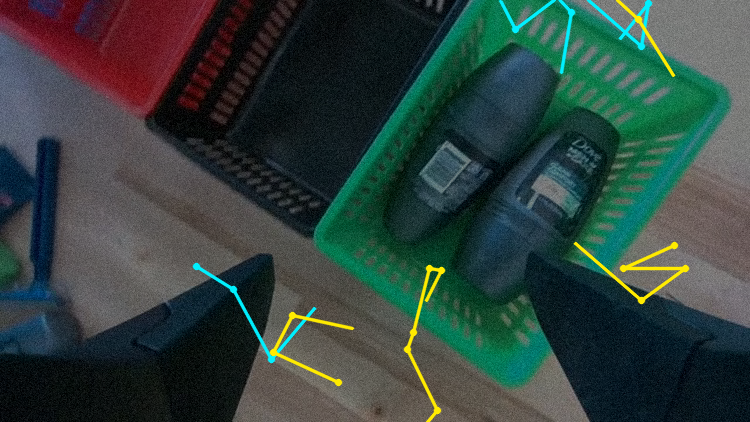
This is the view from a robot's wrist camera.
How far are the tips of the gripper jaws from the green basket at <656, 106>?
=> It's 15.4 cm.
